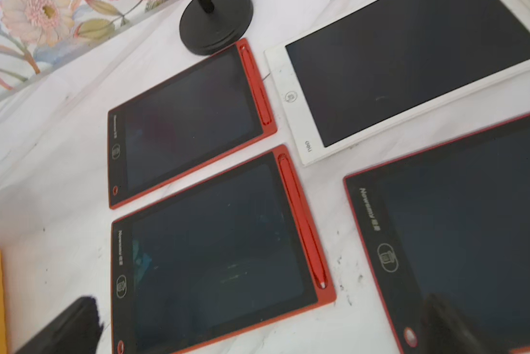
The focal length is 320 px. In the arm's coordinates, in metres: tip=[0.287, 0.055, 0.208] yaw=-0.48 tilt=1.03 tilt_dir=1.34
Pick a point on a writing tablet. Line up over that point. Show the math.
Writing tablet: at (203, 114)
Spot straight below the gripper: (349, 332)
Offset right in the picture ≈ -0.148 m
Offset up in the picture ≈ 0.219 m
Picture right, in the arm's axes = (cos(yaw), sin(yaw)) = (cos(-0.48), sin(-0.48)) = (0.887, -0.462)
Picture up, in the arm's axes = (-sin(yaw), cos(yaw)) = (0.462, 0.887)
Move = offset right × picture right + offset up × picture up = -0.148 × (0.887, -0.462) + 0.219 × (0.462, 0.887) = (-0.030, 0.263) m
Target = tip + move = (0.287, 0.055) + (-0.030, 0.263) = (0.257, 0.318) m
Distance to move = √((-0.030)² + 0.263²) = 0.265 m
Already lined up (within 0.02 m)? 0.265 ≥ 0.02, so no
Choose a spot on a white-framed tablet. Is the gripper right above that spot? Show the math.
White-framed tablet: at (354, 74)
Spot straight below the gripper: (349, 332)
Offset right in the picture ≈ 0.034 m
Offset up in the picture ≈ 0.226 m
Picture right, in the arm's axes = (cos(yaw), sin(yaw)) = (cos(-0.48), sin(-0.48)) = (0.887, -0.462)
Picture up, in the arm's axes = (-sin(yaw), cos(yaw)) = (0.462, 0.887)
Move = offset right × picture right + offset up × picture up = 0.034 × (0.887, -0.462) + 0.226 × (0.462, 0.887) = (0.135, 0.185) m
Target = tip + move = (0.287, 0.055) + (0.135, 0.185) = (0.422, 0.240) m
Distance to move = √(0.135² + 0.185²) = 0.229 m
Lined up (within 0.02 m)? 0.229 ≥ 0.02, so no
